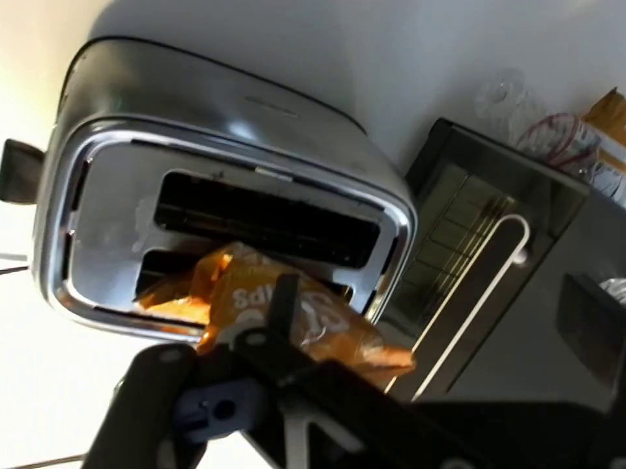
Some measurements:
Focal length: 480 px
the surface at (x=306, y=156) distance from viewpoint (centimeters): 27.9
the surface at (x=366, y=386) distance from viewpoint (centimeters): 9.1
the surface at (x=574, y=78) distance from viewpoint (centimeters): 48.2
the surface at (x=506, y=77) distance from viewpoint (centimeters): 46.2
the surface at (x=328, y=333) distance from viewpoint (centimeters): 24.6
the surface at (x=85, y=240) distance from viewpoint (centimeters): 26.5
